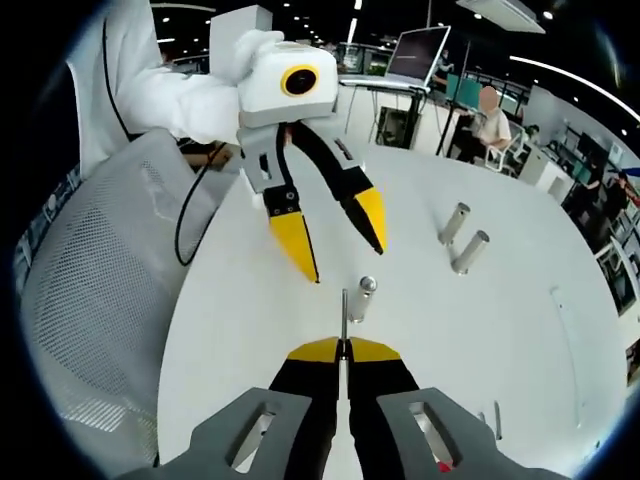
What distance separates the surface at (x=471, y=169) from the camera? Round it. Around 49 centimetres.
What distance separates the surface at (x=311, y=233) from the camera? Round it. Around 27 centimetres.
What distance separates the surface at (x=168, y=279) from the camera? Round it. Around 21 centimetres.
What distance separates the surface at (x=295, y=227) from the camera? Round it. Around 13 centimetres.
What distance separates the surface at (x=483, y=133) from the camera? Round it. Around 147 centimetres.
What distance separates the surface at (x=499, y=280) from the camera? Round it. Around 23 centimetres.
